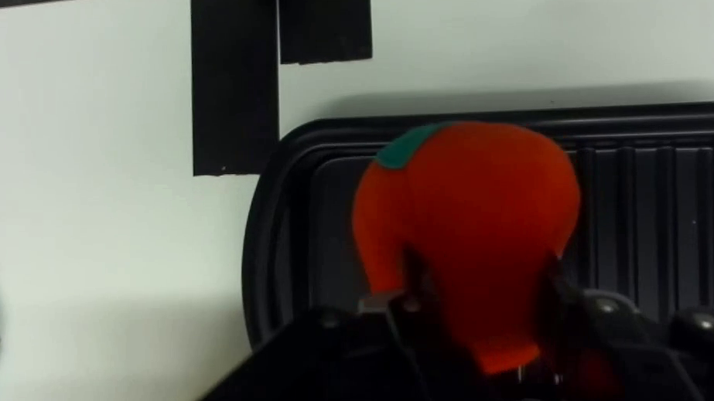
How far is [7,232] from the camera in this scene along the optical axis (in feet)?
1.11

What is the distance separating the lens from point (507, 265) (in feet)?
0.48

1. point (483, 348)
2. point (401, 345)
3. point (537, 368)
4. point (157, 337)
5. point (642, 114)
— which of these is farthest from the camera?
point (157, 337)

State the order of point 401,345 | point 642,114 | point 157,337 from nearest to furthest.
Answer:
point 401,345
point 642,114
point 157,337

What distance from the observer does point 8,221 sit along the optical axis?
33.9 cm

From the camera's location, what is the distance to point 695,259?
25.8 centimetres

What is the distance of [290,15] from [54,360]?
239 mm

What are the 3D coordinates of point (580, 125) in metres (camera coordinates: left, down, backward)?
(-0.099, -0.033, -0.249)

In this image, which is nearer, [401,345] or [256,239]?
[401,345]

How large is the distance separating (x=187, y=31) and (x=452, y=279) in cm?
23.6

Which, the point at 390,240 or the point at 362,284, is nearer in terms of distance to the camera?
the point at 390,240

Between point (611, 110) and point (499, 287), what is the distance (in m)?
0.14

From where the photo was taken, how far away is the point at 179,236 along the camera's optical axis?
31.7 cm

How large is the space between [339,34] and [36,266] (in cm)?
22.1

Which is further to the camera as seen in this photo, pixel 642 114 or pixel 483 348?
pixel 642 114

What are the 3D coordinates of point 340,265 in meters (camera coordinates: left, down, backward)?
(0.008, 0.034, -0.295)

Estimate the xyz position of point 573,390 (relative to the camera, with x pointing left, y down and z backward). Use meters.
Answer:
(-0.050, 0.044, -0.129)

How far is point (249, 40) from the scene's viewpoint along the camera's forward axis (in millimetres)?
308

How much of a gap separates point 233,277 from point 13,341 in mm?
144

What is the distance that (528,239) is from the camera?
0.15 meters

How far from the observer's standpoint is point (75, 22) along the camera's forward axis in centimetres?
33.0

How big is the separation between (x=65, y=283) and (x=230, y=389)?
0.28 meters

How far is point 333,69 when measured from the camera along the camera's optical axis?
0.978ft
